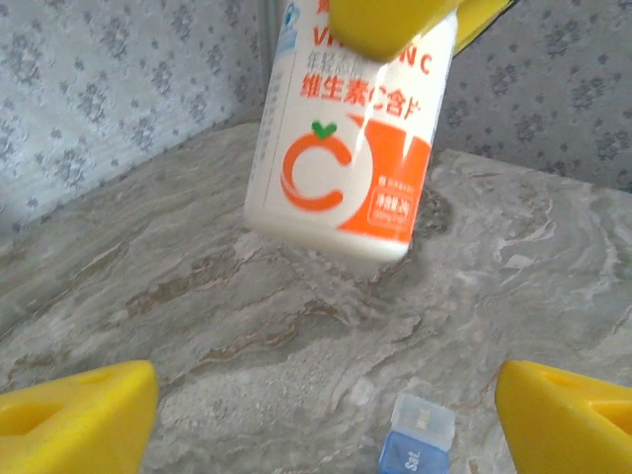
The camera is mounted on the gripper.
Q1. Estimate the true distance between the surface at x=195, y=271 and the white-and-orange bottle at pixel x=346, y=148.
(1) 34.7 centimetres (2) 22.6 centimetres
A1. (1) 34.7 centimetres

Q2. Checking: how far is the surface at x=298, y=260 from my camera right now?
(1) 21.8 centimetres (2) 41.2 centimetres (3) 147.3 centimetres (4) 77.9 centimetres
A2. (2) 41.2 centimetres

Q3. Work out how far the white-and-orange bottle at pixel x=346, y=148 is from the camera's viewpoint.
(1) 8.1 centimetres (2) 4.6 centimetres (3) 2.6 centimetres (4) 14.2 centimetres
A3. (1) 8.1 centimetres

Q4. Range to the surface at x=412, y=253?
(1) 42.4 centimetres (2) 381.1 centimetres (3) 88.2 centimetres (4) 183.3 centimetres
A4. (1) 42.4 centimetres

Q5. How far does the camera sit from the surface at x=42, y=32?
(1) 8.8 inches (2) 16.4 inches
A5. (2) 16.4 inches

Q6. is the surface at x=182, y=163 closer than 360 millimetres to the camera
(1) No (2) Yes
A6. (1) No

